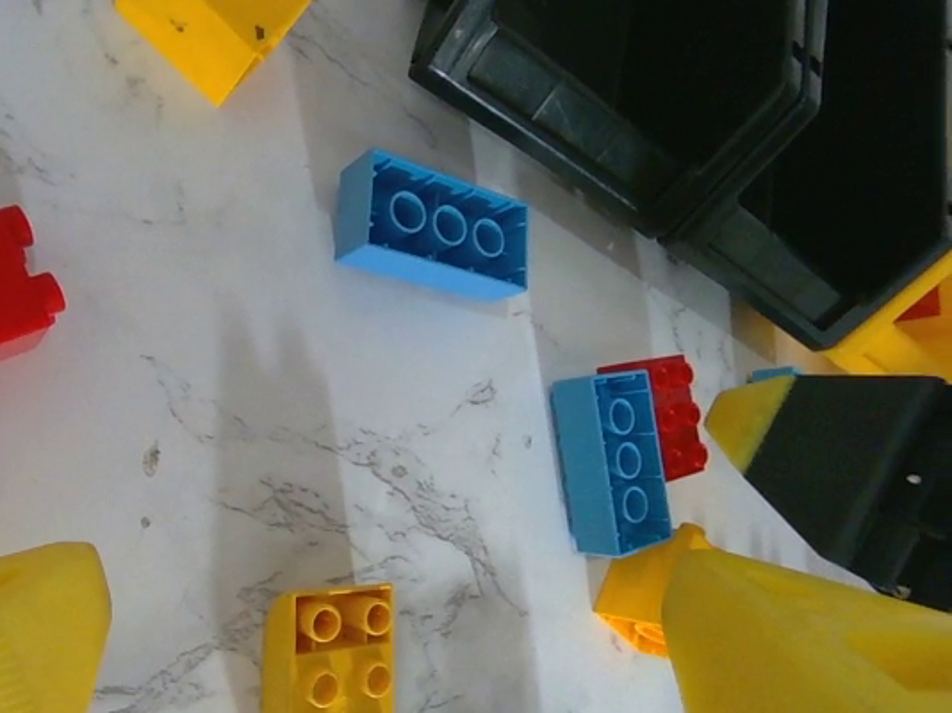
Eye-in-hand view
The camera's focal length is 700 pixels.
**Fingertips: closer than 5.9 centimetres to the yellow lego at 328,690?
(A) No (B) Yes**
(A) No

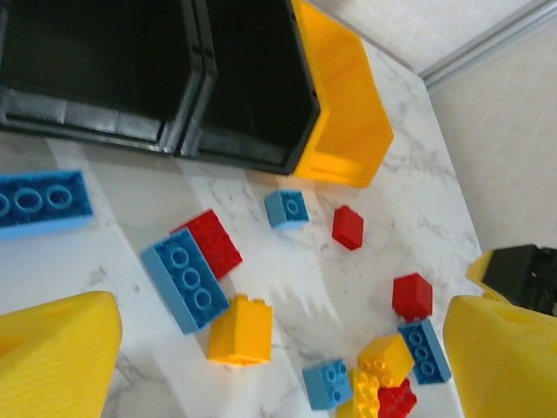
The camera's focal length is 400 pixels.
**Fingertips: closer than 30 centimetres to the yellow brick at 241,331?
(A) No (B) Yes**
(B) Yes

